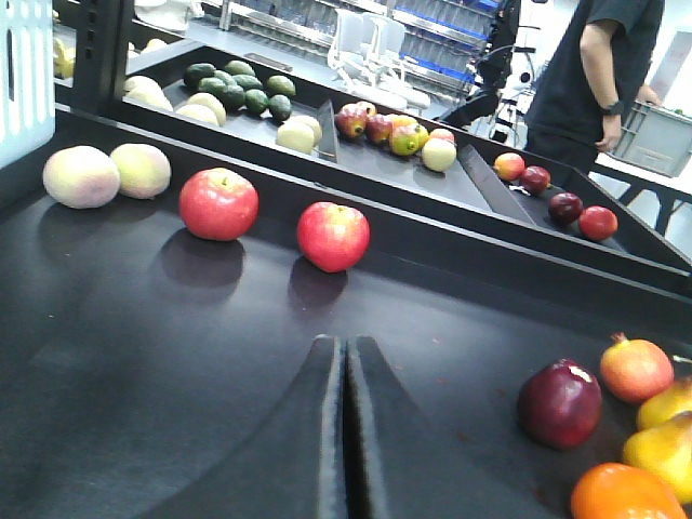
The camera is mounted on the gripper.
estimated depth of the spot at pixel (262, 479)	2.6in
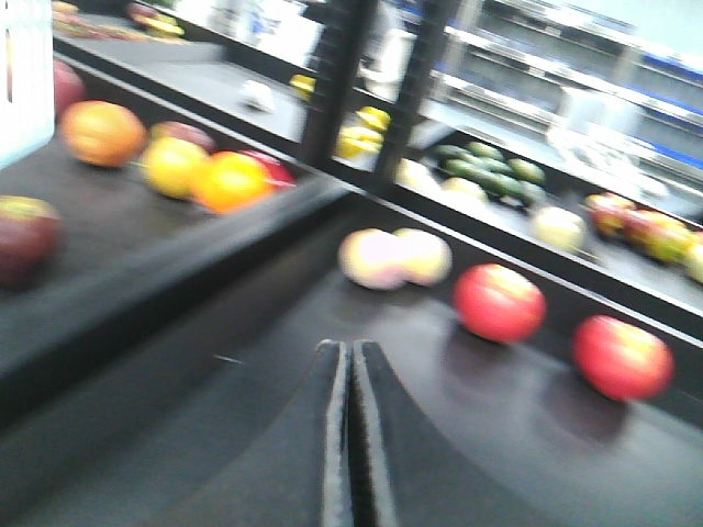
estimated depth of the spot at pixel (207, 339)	20.3in
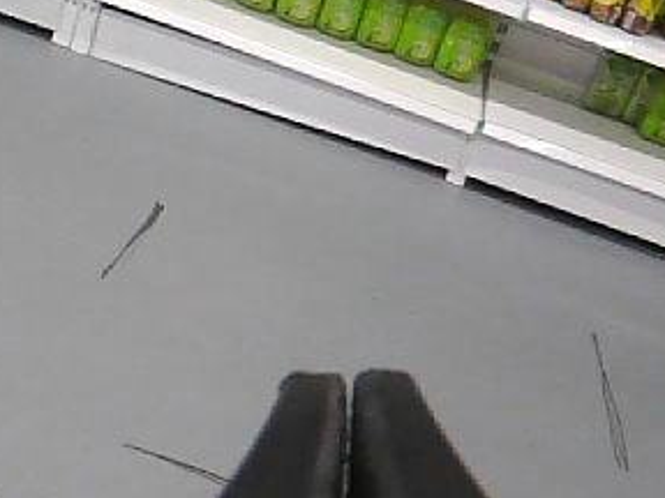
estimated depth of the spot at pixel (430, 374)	75.0in
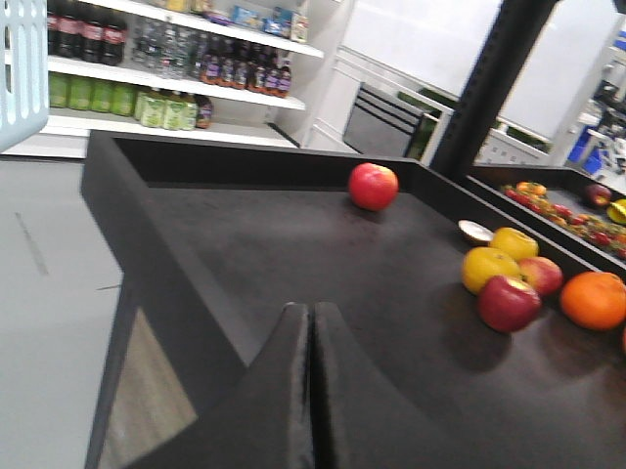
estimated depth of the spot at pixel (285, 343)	3.7in
